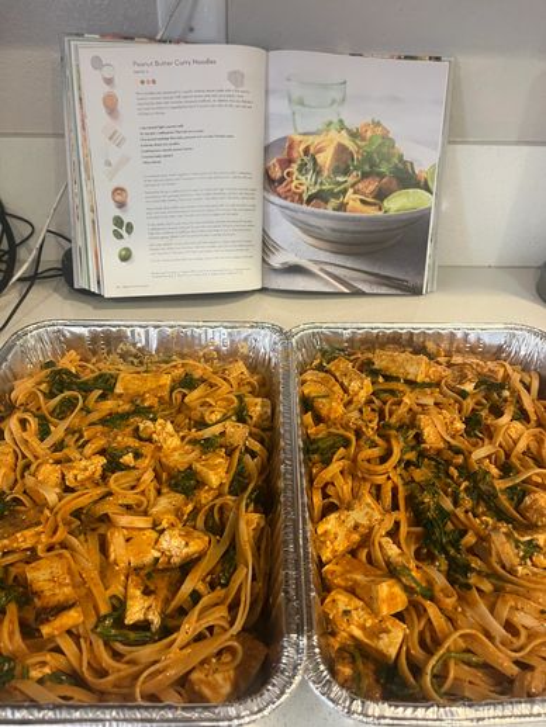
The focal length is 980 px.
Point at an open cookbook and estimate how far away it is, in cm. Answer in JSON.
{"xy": [252, 169], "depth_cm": 93.2}
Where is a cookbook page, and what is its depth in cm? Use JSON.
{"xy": [175, 165], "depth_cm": 91.7}
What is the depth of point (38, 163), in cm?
96.5
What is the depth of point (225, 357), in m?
0.95
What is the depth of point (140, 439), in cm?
85.0
